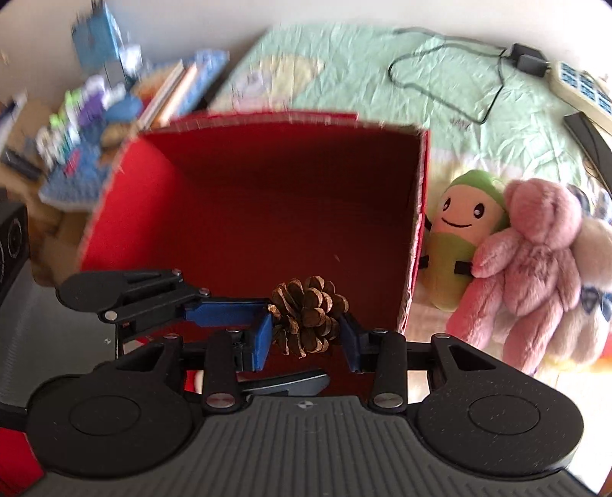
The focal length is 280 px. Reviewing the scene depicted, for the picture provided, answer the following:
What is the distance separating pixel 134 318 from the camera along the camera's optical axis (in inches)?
5.35

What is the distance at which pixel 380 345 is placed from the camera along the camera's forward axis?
93 mm

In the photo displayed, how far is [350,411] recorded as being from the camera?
2.05 inches

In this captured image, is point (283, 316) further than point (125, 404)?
Yes

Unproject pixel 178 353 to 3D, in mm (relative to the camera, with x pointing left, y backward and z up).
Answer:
(40, -78, -33)

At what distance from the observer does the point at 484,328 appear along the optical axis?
7.97 inches

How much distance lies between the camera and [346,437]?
0.144 ft

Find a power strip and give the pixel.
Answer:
(581,92)

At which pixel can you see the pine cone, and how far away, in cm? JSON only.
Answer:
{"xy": [308, 315], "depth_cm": 12.5}

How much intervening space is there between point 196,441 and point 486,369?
7.5 cm

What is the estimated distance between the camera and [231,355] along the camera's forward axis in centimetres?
7.7

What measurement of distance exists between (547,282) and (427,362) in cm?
18.7

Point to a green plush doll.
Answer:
(457, 245)

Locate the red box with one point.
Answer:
(126, 199)

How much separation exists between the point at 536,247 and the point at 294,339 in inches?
8.55

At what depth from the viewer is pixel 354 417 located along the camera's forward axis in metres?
0.05

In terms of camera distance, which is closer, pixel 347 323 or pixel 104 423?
pixel 104 423

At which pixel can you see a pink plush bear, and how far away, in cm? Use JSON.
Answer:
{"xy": [532, 260], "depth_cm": 18.7}

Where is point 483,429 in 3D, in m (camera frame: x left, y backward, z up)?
(-0.035, -0.040, -0.037)

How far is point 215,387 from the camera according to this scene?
0.198 feet

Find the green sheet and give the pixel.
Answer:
[383,65]
